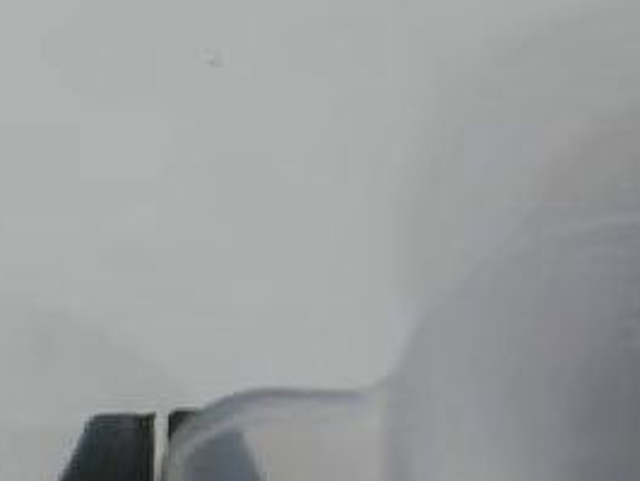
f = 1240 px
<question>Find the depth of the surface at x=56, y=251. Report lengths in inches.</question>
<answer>Looks like 8.7 in.</answer>
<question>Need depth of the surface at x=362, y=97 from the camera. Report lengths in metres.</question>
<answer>The depth is 0.264 m.</answer>
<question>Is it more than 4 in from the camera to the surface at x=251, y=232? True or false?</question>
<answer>True.</answer>
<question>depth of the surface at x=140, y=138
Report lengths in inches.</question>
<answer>Roughly 9.6 in.</answer>
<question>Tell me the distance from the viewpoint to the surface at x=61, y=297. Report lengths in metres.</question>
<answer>Around 0.215 m.</answer>
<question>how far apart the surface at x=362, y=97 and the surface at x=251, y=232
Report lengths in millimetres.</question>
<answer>They're about 48 mm apart.</answer>
